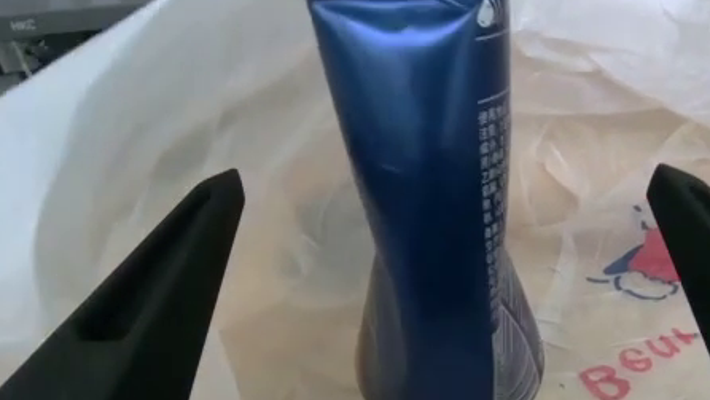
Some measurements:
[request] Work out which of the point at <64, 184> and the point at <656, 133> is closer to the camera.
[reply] The point at <64, 184>, I think.
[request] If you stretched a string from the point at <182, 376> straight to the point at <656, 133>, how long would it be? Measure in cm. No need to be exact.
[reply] That's roughly 22 centimetres.
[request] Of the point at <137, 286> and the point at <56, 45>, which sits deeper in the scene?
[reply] The point at <56, 45> is deeper.
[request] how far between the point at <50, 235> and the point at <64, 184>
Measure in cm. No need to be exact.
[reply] Just about 1 centimetre.
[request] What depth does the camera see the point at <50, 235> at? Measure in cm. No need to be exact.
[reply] I'd estimate 10 centimetres.
